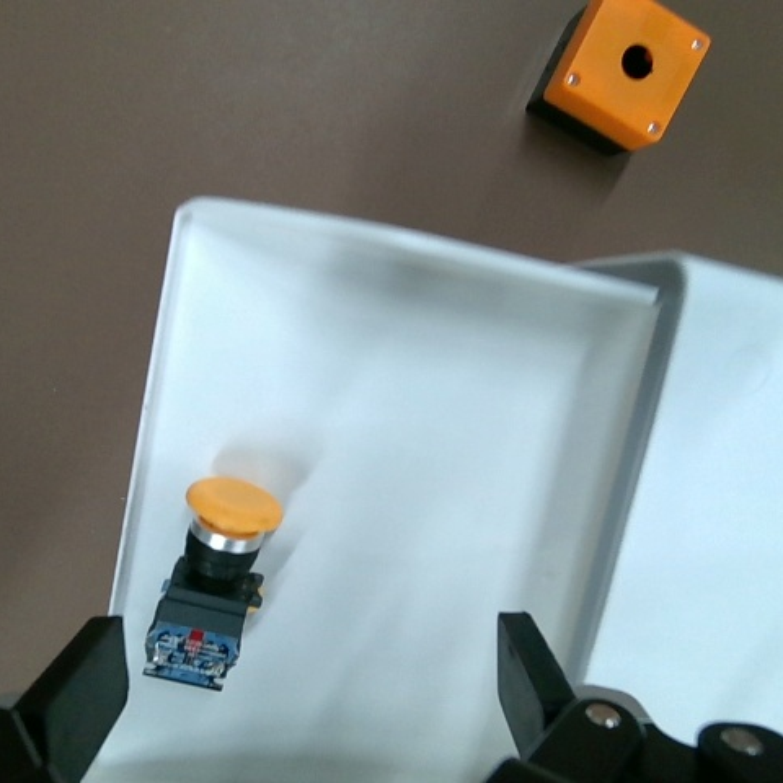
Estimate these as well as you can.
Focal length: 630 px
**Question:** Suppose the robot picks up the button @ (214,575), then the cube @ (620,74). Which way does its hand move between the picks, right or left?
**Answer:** Right

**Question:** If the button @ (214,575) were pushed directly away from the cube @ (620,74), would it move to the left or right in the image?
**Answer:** Left

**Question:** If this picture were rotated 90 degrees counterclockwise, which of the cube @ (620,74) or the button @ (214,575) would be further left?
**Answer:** The cube

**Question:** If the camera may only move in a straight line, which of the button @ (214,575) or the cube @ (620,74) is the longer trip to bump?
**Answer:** The cube

